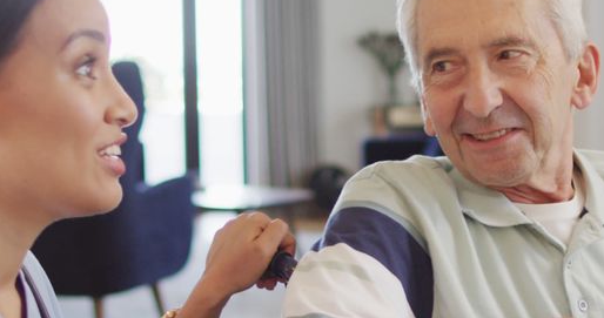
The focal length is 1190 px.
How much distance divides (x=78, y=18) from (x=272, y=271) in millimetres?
477

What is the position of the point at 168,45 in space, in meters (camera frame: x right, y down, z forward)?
(-1.05, -0.89, 9.51)

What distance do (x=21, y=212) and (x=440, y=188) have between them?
55cm

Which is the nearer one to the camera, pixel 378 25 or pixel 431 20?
pixel 431 20

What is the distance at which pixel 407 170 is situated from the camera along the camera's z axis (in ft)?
4.99

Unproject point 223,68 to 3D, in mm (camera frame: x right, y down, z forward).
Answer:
(-621, -722, 9623)

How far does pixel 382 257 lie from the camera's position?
137cm

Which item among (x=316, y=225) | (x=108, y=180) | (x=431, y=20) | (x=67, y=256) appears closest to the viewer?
(x=108, y=180)

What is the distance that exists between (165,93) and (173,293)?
347 cm

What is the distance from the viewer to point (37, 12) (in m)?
1.13

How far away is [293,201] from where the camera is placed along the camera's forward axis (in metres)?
6.68

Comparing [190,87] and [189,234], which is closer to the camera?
[189,234]

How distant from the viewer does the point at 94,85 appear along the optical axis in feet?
3.84

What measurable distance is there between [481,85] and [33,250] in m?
3.12

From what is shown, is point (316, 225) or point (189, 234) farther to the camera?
point (316, 225)

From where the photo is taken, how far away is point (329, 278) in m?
1.33

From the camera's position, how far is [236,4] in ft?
31.4

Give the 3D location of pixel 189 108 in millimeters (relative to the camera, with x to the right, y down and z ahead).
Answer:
(-882, -396, 9499)

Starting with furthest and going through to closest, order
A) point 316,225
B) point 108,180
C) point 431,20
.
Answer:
point 316,225
point 431,20
point 108,180

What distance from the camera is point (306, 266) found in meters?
1.36

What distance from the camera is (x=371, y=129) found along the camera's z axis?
31.7 feet

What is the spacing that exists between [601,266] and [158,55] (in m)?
8.26

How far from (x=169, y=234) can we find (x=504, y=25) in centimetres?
364
